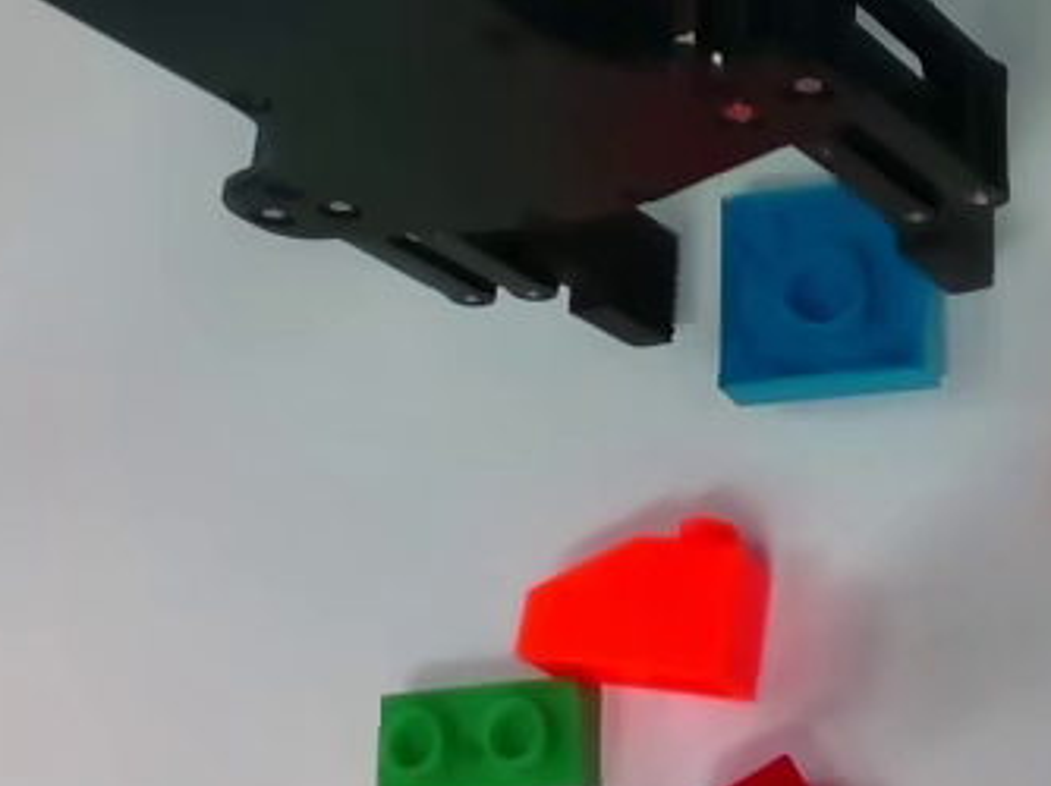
Suppose the picture is reflected across a vertical line. Would the small green block located at column 489, row 743 then sit to the left or right of the blue block located at column 832, row 312? Answer: right
Would pushing the small green block located at column 489, row 743 toward the blue block located at column 832, row 312 send it rightward in this image? Answer: yes
